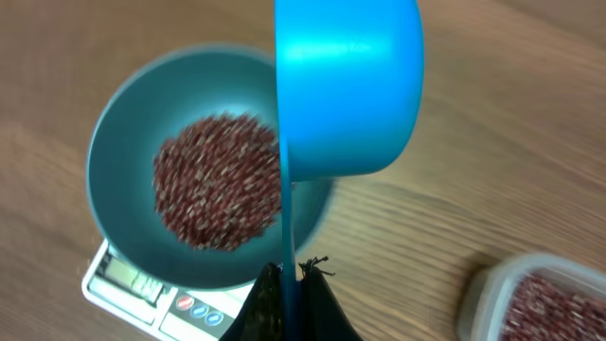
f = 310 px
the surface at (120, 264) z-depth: 26.8 centimeters
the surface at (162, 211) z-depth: 24.7 centimeters
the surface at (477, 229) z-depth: 30.5 centimeters
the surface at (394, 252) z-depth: 29.7 centimeters
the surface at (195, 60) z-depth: 22.2 centimeters
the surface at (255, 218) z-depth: 24.9 centimeters
